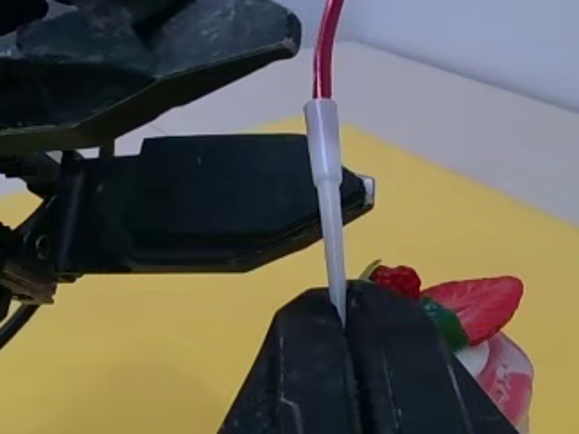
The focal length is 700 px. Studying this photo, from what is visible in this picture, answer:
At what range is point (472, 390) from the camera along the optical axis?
0.071 metres

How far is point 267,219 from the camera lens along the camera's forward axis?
0.452 feet

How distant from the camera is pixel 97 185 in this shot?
0.160m

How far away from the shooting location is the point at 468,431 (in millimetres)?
64

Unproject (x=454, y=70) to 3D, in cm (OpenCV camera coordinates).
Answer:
(20.3, -18.0, 86.4)

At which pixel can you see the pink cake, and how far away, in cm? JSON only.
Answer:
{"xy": [481, 318], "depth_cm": 22.4}

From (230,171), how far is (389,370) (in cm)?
8.2

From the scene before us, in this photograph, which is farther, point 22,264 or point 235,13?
point 22,264

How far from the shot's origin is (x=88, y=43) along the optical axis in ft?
0.288

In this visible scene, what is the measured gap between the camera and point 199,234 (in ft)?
0.470

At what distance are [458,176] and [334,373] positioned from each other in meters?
0.487

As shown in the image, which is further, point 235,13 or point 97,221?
point 97,221

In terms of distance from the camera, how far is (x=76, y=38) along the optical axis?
8.8 cm

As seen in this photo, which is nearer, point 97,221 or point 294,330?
point 294,330

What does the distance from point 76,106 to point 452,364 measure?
57mm

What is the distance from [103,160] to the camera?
0.162 m

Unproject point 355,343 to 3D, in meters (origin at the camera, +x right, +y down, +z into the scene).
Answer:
(0.008, 0.014, 0.080)
